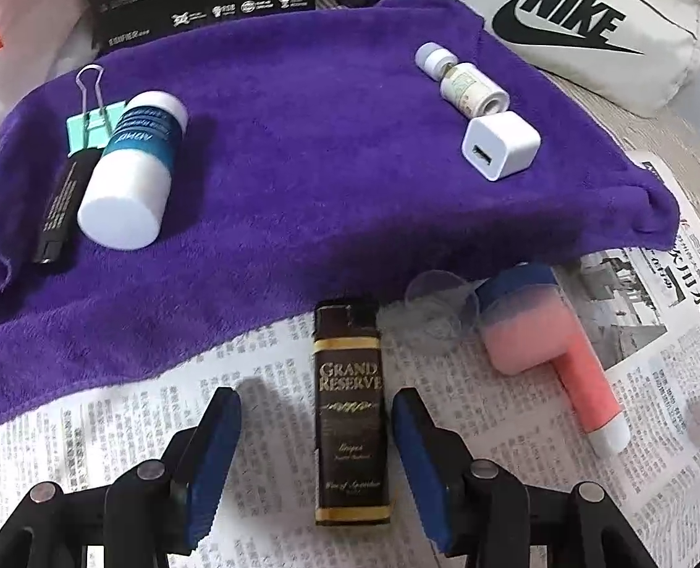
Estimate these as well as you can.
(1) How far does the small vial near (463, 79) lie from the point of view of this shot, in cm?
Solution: It's 18.8 cm away.
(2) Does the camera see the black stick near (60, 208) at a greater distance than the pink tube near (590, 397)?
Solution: Yes.
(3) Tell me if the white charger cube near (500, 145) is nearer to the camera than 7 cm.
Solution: No.
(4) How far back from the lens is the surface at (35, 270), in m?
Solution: The camera is 0.129 m from the surface at (35, 270).
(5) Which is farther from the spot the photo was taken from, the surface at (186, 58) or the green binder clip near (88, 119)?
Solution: I think the surface at (186, 58).
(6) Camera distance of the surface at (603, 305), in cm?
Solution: It's roughly 15.3 cm from the lens.
